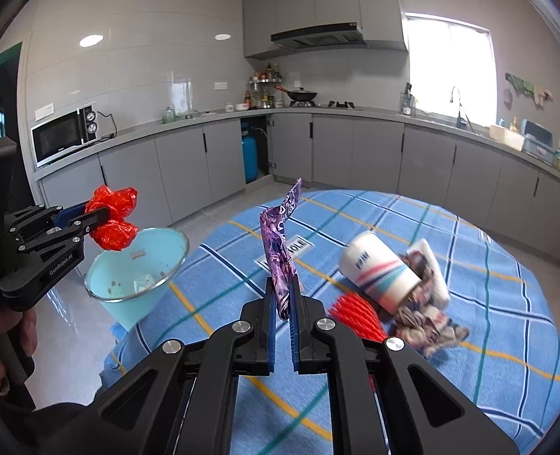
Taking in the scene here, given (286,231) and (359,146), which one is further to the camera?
(359,146)

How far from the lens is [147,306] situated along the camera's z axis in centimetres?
28.5

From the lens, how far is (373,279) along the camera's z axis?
0.753ft

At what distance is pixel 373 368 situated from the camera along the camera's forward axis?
0.209 feet

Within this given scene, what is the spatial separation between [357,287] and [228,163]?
176.8 cm

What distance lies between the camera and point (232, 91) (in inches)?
87.59

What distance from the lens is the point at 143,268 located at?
46.0 cm

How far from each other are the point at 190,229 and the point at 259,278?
4.886 feet

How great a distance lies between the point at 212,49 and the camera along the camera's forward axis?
178.1 cm

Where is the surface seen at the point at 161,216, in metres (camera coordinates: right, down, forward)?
(-0.848, -0.078, 1.462)

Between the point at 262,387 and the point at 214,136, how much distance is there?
176.0 cm

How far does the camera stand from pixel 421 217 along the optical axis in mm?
413

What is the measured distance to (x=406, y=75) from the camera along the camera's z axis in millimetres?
1585

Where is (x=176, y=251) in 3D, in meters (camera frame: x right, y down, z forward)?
(-0.224, 0.052, 0.452)

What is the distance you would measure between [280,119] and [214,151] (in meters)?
0.794

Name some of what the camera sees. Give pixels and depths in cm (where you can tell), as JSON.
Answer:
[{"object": "red foam net", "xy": [358, 315]}, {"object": "microwave", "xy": [63, 133]}, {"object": "light blue bin", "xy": [136, 268], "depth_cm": 44.6}, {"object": "tipped paper cup", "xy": [383, 271], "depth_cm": 22.3}, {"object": "red plastic bag", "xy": [114, 220], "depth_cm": 18.8}, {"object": "purple wrapper", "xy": [278, 239], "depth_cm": 13.3}]

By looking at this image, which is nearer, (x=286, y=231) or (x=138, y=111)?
(x=286, y=231)

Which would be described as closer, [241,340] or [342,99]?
[241,340]
